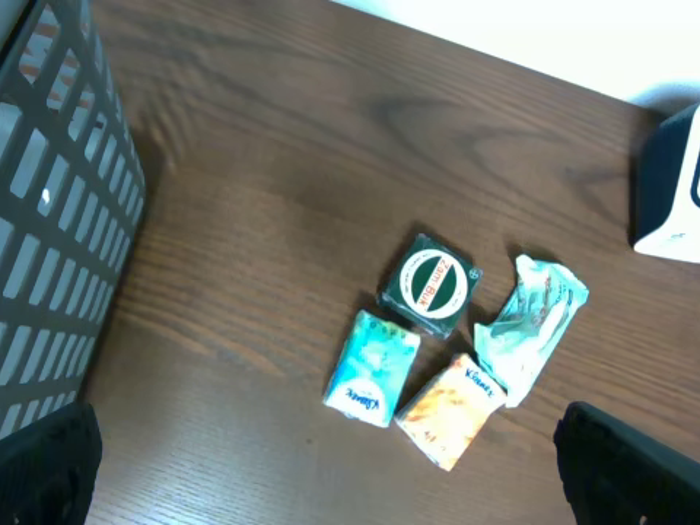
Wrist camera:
Which direction should a lid resting on the soft green-and-white packet near x=514, y=343 be shifted in the image to cover the mint packet near x=381, y=347 instead, right or left?
1. right
2. left
2
With the camera looking straight north, which compass direction, east or west, leads from the soft green-and-white packet near x=514, y=343 toward the mint packet near x=381, y=347?
1. east
2. west
2
